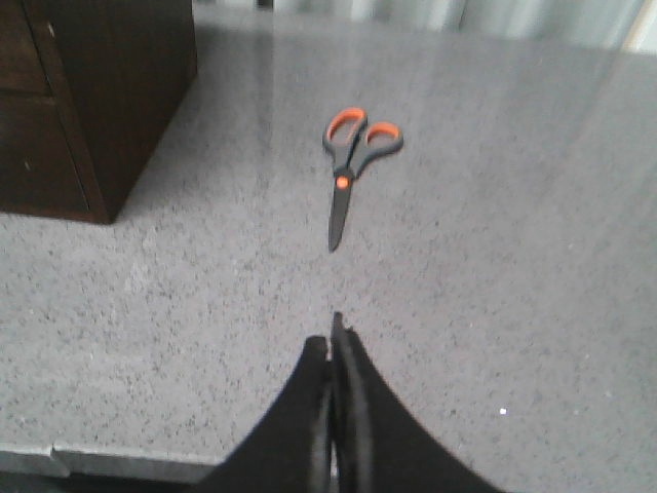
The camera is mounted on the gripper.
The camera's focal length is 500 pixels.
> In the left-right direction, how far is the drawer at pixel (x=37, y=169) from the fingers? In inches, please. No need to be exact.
left: 8
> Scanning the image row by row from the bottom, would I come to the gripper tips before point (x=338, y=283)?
yes
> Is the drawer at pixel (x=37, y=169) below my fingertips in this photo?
no
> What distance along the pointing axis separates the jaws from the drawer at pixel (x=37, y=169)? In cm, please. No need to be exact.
25
